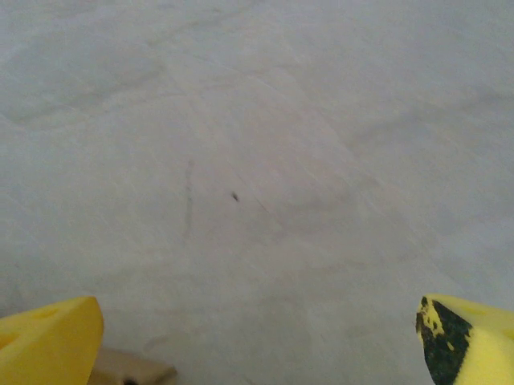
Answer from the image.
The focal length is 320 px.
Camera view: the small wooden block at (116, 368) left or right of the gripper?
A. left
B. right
A
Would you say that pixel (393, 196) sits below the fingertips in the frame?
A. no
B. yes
A
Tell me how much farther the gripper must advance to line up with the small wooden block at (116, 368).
0.014 m
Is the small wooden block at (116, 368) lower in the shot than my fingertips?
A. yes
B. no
A
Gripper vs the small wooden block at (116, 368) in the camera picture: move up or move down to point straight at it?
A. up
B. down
B
